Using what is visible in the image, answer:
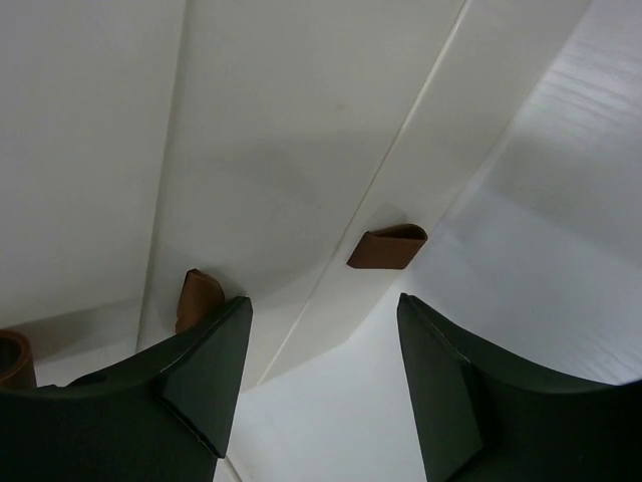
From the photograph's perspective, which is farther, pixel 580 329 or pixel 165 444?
pixel 580 329

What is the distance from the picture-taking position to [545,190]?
164mm

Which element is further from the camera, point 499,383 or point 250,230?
point 250,230

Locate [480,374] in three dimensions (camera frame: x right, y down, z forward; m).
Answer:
(0.029, 0.024, 0.075)

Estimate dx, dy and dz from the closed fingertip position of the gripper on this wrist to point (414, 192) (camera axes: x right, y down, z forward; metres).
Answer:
(0.039, -0.044, 0.016)

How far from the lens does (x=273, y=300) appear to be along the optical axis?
159 mm

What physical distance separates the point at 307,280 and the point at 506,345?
102 mm

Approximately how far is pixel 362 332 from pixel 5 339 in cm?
19.9

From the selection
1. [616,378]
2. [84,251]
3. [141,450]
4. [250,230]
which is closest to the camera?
[141,450]

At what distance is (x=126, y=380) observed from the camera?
0.231ft

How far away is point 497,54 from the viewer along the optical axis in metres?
0.131

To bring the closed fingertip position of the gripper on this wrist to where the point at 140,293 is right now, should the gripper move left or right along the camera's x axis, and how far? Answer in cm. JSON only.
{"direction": "left", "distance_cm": 4.9}

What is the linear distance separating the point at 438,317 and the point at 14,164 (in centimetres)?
10.5

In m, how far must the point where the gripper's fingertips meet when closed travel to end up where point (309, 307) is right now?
0.038

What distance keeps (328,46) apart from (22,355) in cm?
9.7

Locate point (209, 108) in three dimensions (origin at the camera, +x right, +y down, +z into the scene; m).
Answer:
(-0.025, -0.029, 0.082)

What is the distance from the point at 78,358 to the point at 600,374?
0.190 metres

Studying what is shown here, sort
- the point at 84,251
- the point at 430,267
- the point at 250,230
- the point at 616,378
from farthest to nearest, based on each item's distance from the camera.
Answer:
the point at 430,267 > the point at 616,378 > the point at 250,230 > the point at 84,251

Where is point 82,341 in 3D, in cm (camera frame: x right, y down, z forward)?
(-6.7, 2.6, 10.6)

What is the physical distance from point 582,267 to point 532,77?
79 mm

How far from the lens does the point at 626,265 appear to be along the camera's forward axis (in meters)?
0.148

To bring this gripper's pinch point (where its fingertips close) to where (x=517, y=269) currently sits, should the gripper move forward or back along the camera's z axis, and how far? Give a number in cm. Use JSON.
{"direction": "forward", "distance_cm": 2.9}

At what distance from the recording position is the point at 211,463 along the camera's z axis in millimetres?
102

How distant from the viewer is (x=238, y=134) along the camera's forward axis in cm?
9.1

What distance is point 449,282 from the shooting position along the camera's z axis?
205mm

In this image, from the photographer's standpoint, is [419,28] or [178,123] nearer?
[178,123]

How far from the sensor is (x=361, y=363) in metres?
0.263
